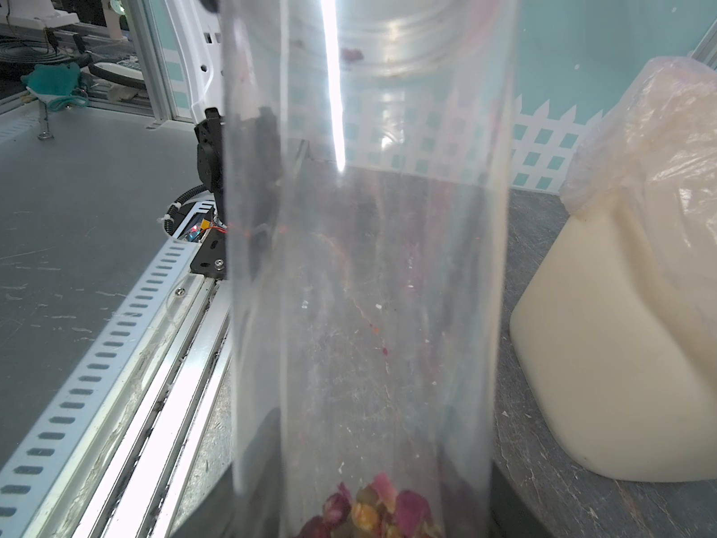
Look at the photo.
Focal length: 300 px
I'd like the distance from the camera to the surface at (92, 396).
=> 26.5 centimetres
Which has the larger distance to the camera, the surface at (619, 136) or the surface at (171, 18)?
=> the surface at (171, 18)
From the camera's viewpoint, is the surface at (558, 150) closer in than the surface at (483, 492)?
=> no
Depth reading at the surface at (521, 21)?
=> 50.2 centimetres
